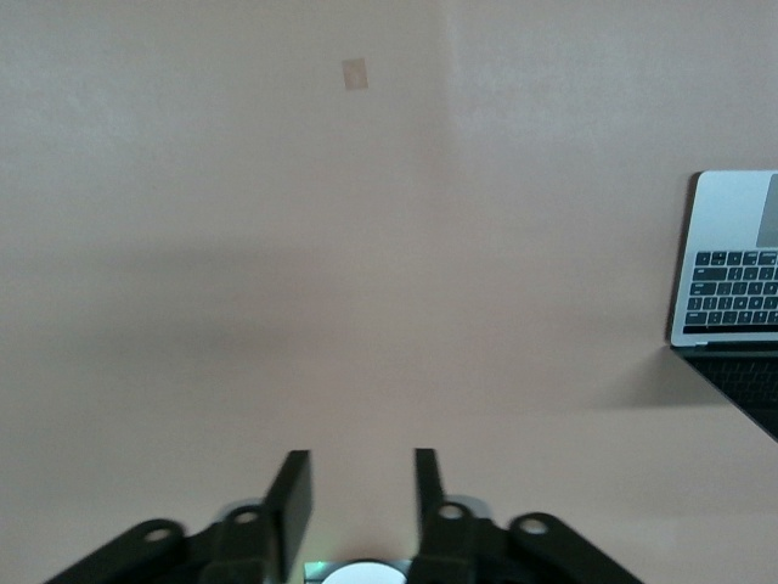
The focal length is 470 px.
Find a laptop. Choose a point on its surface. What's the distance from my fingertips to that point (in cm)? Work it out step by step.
Where the fingertips would meet: at (363, 475), depth ≈ 16.4 cm
Laptop: at (725, 304), depth ≈ 56.6 cm
Ahead = object depth - fingertip depth = 56.6 - 16.4 = 40.2 cm
Right of the fingertips ≈ 41.3 cm
Down from the fingertips ≈ -5.3 cm
Total distance = √(ahead² + right² + down²) = √(40.2² + 41.3² + (-5.3)²) = 57.9 cm
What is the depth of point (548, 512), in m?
0.652
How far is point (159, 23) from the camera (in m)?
0.475
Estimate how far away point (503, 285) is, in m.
0.559
